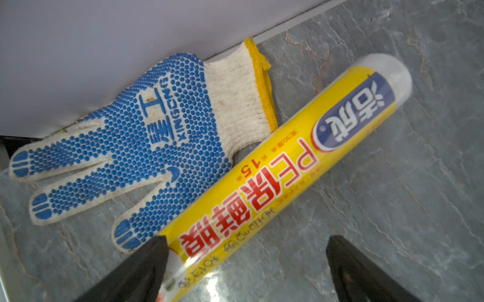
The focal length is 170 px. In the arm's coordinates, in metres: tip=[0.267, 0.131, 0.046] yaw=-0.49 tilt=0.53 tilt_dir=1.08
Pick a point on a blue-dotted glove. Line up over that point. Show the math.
Blue-dotted glove: at (146, 136)
Going straight down, the gripper lands at: (243, 239)
Gap right in the image ~ -0.076 m
Gap up in the image ~ 0.062 m
Image right, in the arm's axes = (cos(yaw), sin(yaw)) = (cos(-0.49), sin(-0.49)) = (0.882, -0.471)
Image up, in the arm's axes = (-sin(yaw), cos(yaw)) = (0.471, 0.882)
Move = gap right * image right + gap up * image up = -0.076 * (0.882, -0.471) + 0.062 * (0.471, 0.882) = (-0.038, 0.090) m
Target = tip + move = (0.267, 0.131) + (-0.038, 0.090) = (0.229, 0.221) m
Distance to move = sqrt((-0.038)**2 + 0.090**2) = 0.098 m
Lined up before moving (within 0.02 m)? 0.098 >= 0.02, so no
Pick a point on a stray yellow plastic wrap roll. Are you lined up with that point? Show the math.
Stray yellow plastic wrap roll: at (275, 166)
Going straight down, the gripper lands at: (243, 239)
Gap right in the image ~ 0.020 m
Gap up in the image ~ 0.040 m
Image right, in the arm's axes = (cos(yaw), sin(yaw)) = (cos(-0.49), sin(-0.49)) = (0.882, -0.471)
Image up, in the arm's axes = (-sin(yaw), cos(yaw)) = (0.471, 0.882)
Move = gap right * image right + gap up * image up = 0.020 * (0.882, -0.471) + 0.040 * (0.471, 0.882) = (0.036, 0.026) m
Target = tip + move = (0.267, 0.131) + (0.036, 0.026) = (0.303, 0.157) m
Distance to move = sqrt(0.036**2 + 0.026**2) = 0.044 m
Lined up (within 0.02 m)? 0.044 >= 0.02, so no
